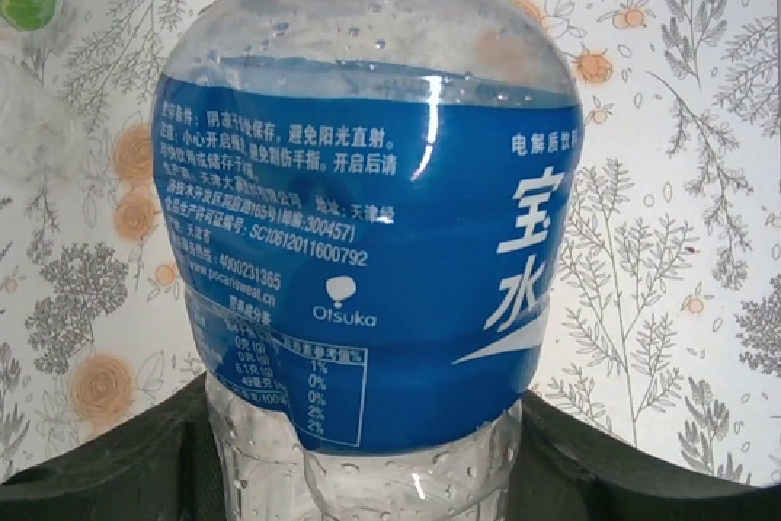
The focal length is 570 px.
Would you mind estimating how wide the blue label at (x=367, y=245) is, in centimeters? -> 5.1 centimeters
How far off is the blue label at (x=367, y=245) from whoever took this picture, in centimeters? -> 6.2 centimeters
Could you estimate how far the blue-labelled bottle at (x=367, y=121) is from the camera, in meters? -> 0.058 meters
